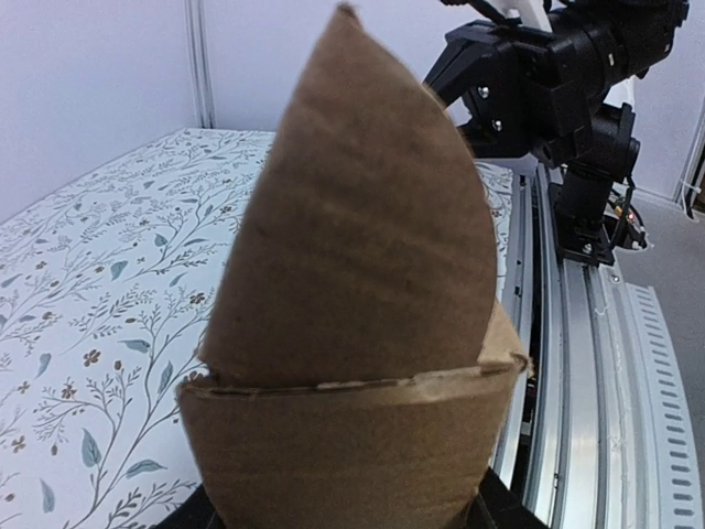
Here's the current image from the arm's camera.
From the viewpoint of this photo, the point at (494, 193) is 47.9cm away.
In this photo, of the point at (35, 247) and the point at (541, 76), the more distant one is the point at (35, 247).
The point at (561, 311) is at a depth of 29.3cm.
In the real scene, the point at (49, 64) and the point at (561, 311) are separated by 80.2cm, point to point.
